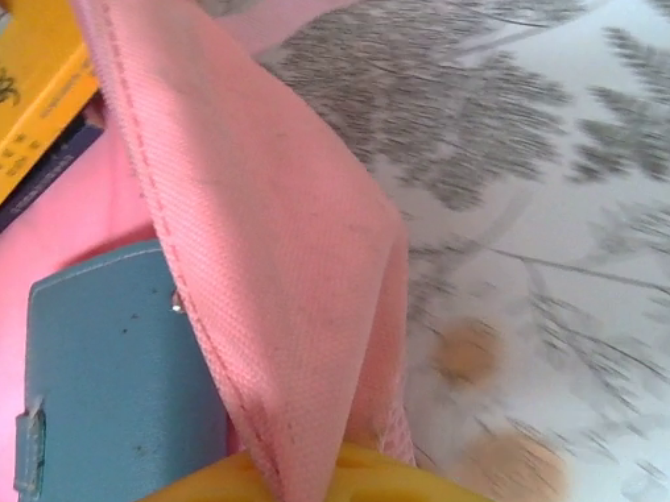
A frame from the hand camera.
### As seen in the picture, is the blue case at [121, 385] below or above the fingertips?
The blue case at [121, 385] appears above the fingertips in the picture.

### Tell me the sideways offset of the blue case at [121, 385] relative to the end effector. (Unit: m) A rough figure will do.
Around 0.05m to the left.

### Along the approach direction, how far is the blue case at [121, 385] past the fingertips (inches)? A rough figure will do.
2in forward.

